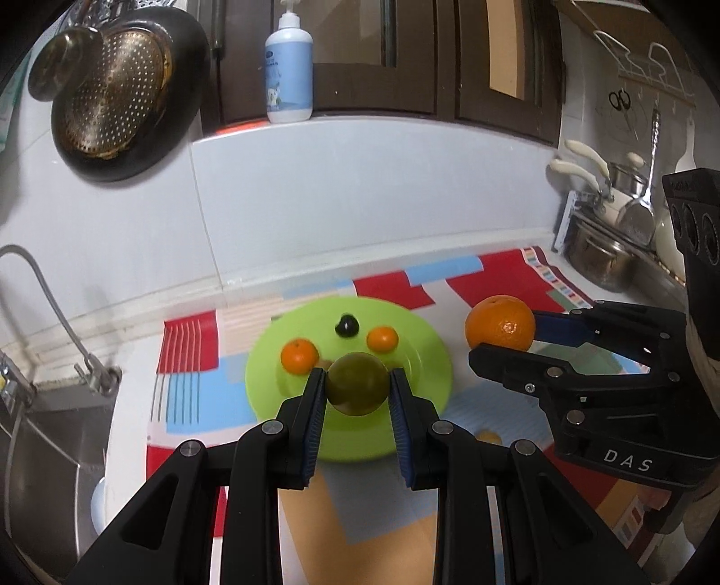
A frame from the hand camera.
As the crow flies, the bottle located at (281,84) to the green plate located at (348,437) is 38.5 cm.
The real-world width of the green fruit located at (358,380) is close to 2.6 cm.
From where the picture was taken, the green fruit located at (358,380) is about 10.6 cm away.
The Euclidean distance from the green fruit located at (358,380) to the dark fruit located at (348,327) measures 21.5 cm.
